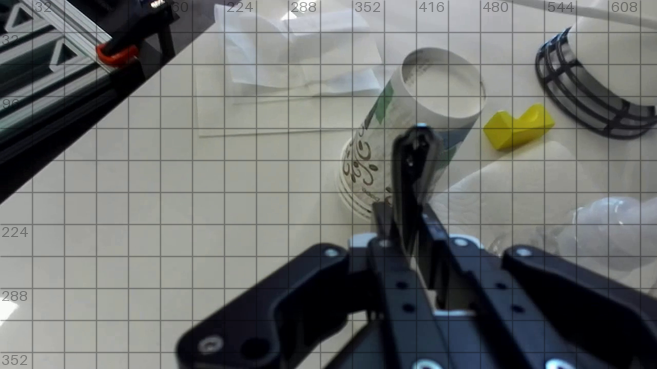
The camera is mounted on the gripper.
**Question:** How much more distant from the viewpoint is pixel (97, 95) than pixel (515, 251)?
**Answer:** Approx. 30.3 cm

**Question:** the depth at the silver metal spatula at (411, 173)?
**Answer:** Approx. 13.9 cm

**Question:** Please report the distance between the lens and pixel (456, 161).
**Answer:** Approx. 38.4 cm

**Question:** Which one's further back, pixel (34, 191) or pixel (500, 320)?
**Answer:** Pixel (34, 191)

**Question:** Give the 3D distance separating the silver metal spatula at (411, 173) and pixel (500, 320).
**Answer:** Approx. 6.5 cm

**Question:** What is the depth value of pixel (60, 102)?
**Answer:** Approx. 39.4 cm

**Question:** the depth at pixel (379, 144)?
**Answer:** Approx. 26.5 cm

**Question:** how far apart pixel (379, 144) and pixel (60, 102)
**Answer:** Approx. 34.7 cm

